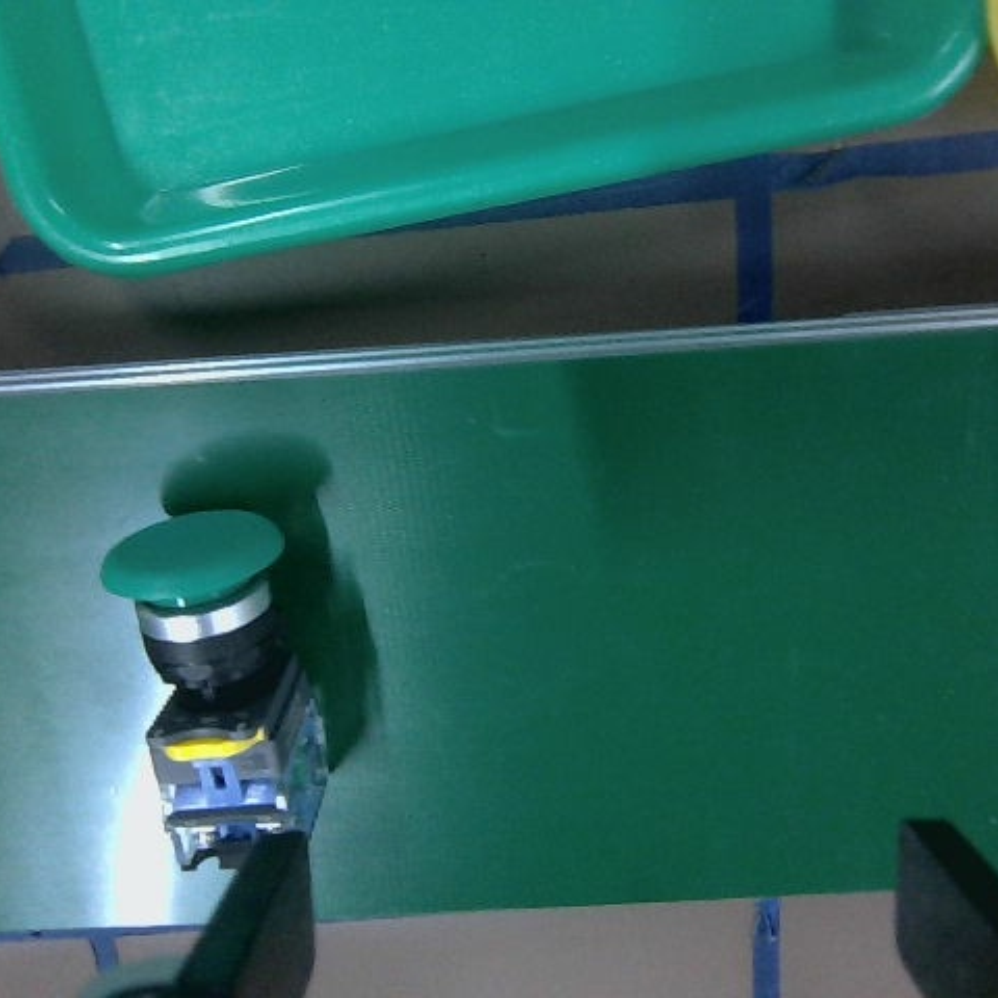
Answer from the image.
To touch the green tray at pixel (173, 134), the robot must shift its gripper 10.8 cm to the left, 14.5 cm up and 11.9 cm forward.
